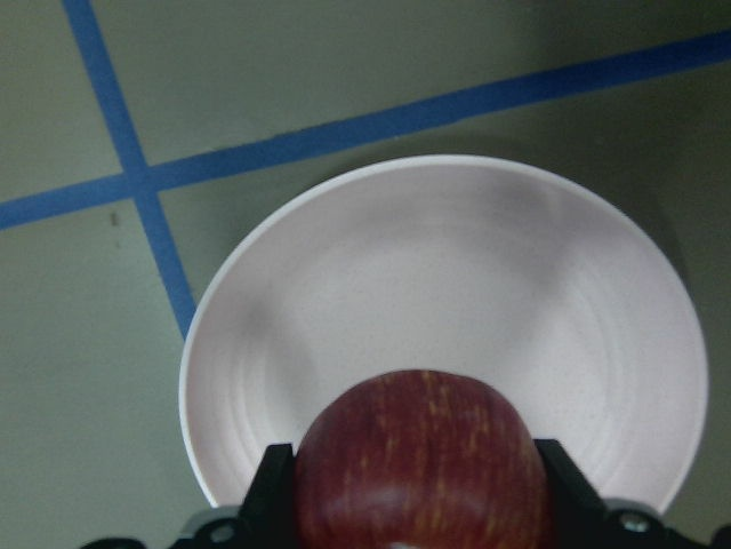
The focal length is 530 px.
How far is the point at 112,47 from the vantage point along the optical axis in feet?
0.621

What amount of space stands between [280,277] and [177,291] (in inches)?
1.88

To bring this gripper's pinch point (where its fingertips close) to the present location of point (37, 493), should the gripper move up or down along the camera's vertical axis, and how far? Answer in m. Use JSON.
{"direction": "down", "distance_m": 0.046}

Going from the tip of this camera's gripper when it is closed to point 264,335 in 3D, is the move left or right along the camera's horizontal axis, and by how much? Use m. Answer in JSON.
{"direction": "left", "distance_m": 0.055}

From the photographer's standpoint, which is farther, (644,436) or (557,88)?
(644,436)

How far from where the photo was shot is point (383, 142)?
19.7 centimetres

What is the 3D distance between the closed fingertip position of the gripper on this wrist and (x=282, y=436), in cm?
8.5

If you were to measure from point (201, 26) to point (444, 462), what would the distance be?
0.165m

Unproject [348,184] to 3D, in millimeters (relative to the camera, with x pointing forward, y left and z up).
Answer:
(178, 7, 30)

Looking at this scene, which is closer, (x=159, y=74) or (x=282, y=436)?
(x=159, y=74)

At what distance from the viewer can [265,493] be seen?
12.3 cm

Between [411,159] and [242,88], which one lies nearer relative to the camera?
[411,159]

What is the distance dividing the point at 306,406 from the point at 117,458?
0.310 feet

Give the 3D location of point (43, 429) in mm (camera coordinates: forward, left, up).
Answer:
(238, 148, -70)

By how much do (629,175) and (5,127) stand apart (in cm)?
23.6

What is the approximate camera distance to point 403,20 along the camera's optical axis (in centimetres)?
18.4

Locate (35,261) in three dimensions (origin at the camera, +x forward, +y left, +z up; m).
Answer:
(0.214, 0.136, 0.005)

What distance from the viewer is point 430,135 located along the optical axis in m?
0.196

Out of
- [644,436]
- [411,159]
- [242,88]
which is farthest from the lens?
[644,436]

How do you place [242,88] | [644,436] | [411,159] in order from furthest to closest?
1. [644,436]
2. [242,88]
3. [411,159]

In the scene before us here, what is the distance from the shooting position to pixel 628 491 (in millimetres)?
218

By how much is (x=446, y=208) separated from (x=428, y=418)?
0.091m

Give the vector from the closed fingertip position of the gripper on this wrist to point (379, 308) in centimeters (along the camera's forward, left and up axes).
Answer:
(5.2, 0.8, 4.5)

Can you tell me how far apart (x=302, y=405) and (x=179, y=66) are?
141 mm

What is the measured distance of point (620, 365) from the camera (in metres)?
0.213

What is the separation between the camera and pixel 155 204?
8.11 inches

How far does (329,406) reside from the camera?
14.3cm
